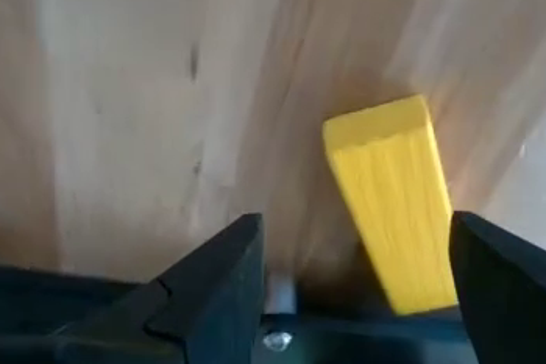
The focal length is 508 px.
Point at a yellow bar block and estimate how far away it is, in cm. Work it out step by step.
Pixel: (395, 202)
Opposite edges: (354, 222), (448, 199)
Span in pixels = sqrt((448 - 354)**2 + (222 - 199)**2) = 97 px
Real span ~ 3.0 cm
Depth = focal length * real span / span in pixels = 508 * 3.0 / 97 = 15.7 cm
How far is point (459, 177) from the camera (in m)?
0.17
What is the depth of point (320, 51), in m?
0.14
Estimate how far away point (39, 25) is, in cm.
12.6
